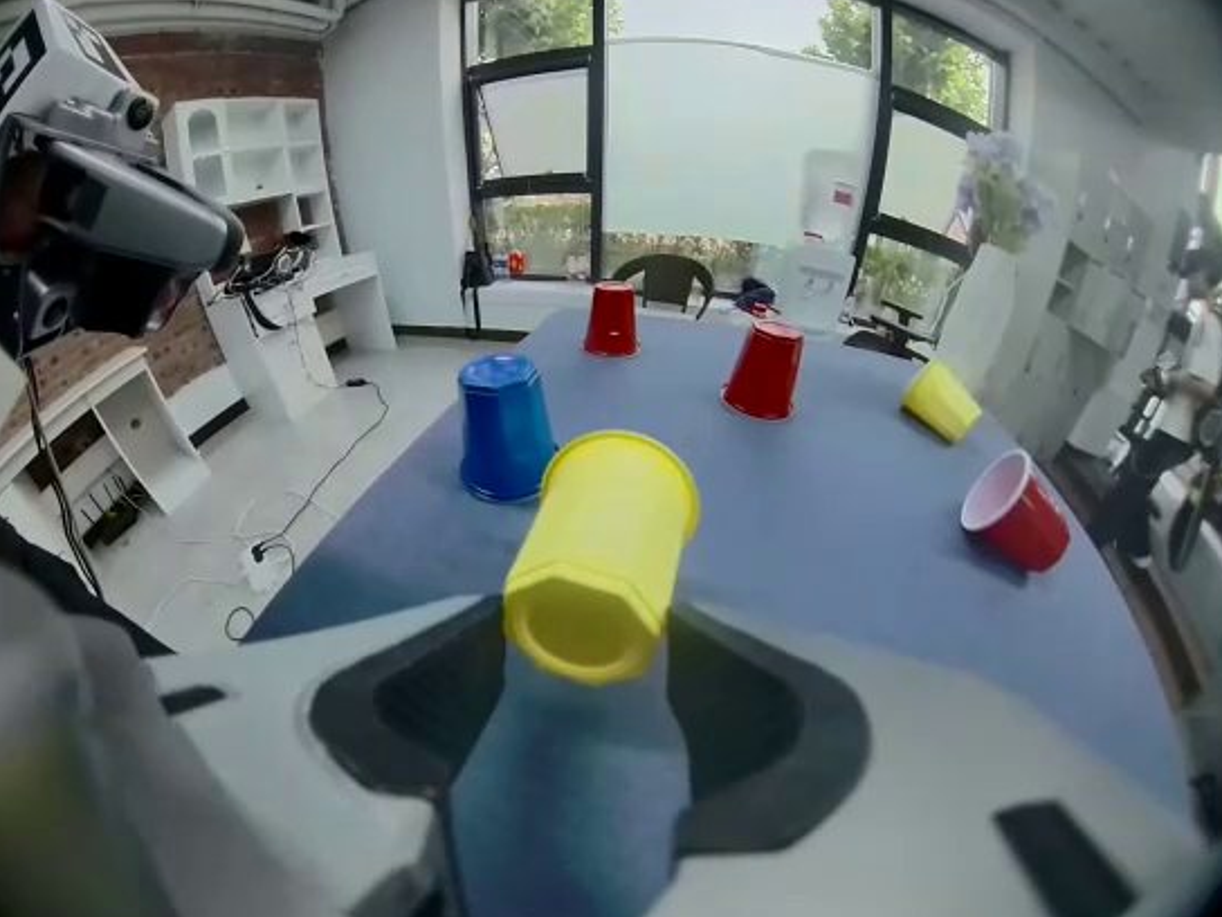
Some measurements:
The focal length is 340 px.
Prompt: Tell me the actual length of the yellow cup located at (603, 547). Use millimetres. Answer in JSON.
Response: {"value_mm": 84}

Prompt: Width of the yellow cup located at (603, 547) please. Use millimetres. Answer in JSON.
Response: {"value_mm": 47}

